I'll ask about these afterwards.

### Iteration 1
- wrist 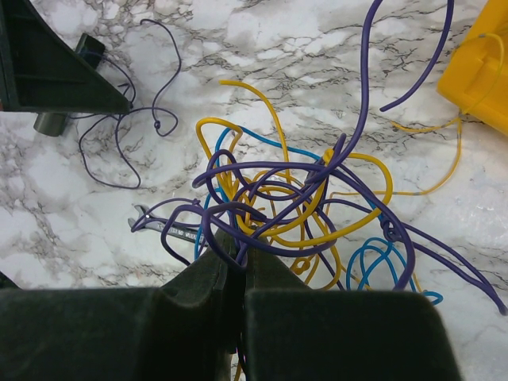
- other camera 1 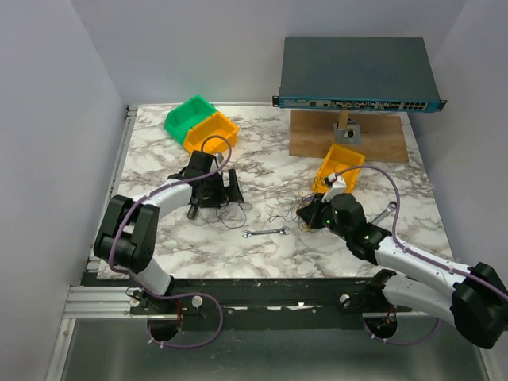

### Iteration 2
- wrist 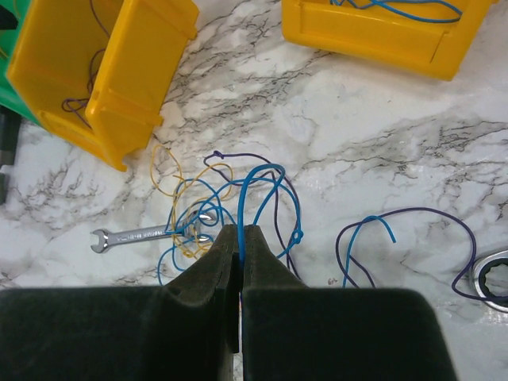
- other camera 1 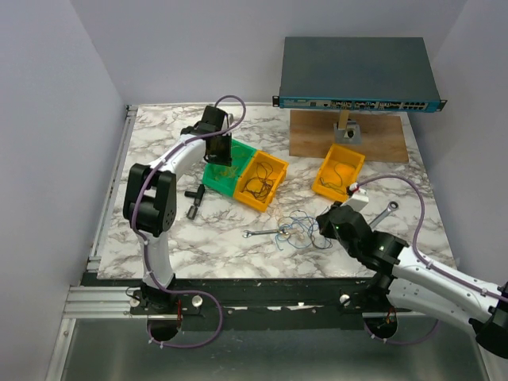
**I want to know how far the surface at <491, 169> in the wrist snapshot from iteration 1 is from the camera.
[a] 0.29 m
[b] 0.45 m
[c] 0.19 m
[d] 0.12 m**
[c]

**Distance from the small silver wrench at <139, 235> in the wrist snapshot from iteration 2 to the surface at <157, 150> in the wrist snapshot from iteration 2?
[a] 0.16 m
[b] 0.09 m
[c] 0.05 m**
[b]

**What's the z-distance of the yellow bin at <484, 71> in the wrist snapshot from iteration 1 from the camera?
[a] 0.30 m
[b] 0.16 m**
[b]

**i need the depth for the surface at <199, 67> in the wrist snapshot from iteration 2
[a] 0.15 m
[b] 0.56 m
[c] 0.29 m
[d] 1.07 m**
[c]

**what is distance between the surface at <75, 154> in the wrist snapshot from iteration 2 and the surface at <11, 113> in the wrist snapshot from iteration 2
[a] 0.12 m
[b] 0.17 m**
[a]

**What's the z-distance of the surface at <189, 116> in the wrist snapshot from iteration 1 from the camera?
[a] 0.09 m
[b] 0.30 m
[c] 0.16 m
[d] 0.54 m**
[b]

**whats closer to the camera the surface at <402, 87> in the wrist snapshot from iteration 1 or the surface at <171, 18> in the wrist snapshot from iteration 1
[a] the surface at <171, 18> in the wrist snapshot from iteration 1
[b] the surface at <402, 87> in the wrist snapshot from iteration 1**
[b]

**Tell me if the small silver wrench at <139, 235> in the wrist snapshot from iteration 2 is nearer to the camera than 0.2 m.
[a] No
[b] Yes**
[a]

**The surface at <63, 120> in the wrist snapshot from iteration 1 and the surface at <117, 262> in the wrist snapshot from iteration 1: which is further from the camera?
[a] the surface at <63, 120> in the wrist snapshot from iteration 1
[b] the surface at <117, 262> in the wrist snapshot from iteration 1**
[a]

